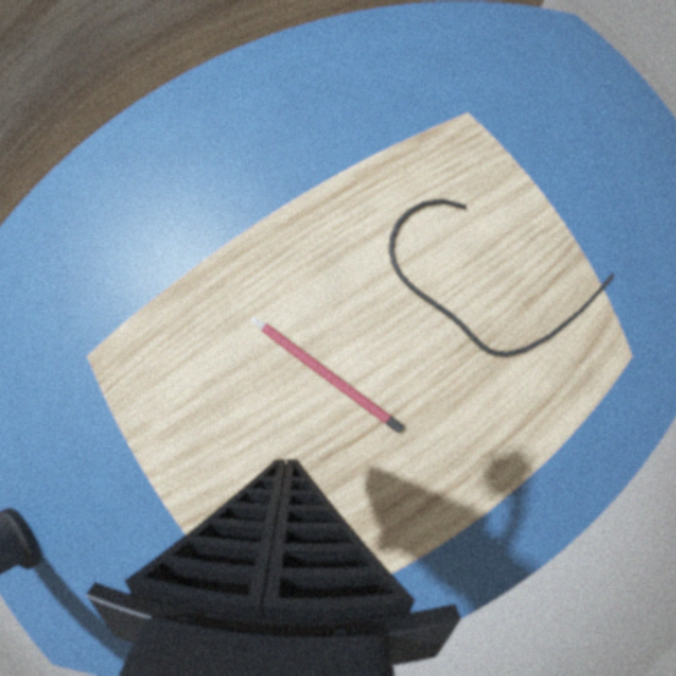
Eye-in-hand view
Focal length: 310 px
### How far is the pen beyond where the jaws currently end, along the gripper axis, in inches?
Approximately 3.6 inches

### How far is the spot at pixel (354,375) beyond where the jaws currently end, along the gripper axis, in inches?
Approximately 3.8 inches

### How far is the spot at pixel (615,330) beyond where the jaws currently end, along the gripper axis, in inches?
Approximately 3.3 inches

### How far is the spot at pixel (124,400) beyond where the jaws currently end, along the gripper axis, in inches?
Approximately 4.2 inches

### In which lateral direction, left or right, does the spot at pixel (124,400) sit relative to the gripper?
Left

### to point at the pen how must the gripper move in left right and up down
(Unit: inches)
Right 1.0 inches and up 0.9 inches

